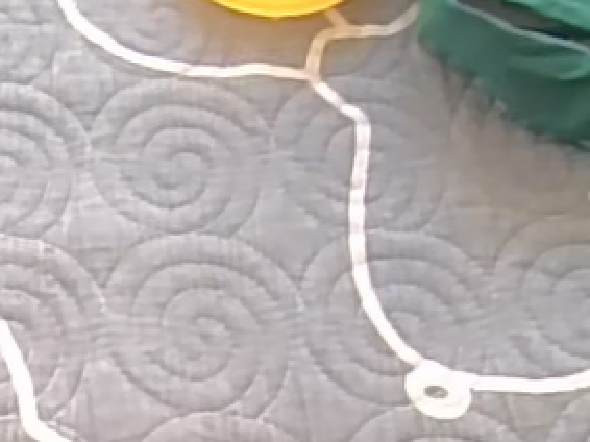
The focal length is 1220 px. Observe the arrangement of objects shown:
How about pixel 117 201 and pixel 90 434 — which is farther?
pixel 117 201

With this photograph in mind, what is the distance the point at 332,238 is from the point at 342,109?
5.3 centimetres

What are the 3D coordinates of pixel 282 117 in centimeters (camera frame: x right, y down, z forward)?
(-0.5, -3.6, 43.2)

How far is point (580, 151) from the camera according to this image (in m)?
0.442

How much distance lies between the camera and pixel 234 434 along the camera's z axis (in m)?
0.373

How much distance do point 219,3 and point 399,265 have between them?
0.120 metres

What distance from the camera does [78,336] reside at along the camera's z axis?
37.8 centimetres

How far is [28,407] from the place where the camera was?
0.363 m

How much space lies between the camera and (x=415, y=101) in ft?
1.455

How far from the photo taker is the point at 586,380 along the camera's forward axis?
0.398 m

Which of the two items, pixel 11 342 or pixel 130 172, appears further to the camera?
pixel 130 172

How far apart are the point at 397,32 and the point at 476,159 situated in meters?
0.058

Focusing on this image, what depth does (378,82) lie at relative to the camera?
0.445 m

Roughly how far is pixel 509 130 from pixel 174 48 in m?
0.122

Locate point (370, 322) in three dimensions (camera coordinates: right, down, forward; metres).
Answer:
(0.024, 0.032, 0.399)

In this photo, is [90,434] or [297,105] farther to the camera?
[297,105]

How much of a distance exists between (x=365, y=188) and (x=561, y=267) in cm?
6.9

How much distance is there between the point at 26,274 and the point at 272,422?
91mm

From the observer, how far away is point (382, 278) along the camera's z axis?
40.9 centimetres

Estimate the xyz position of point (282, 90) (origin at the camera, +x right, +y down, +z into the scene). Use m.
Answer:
(-0.005, -0.046, 0.437)

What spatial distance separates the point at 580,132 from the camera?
1.427 feet
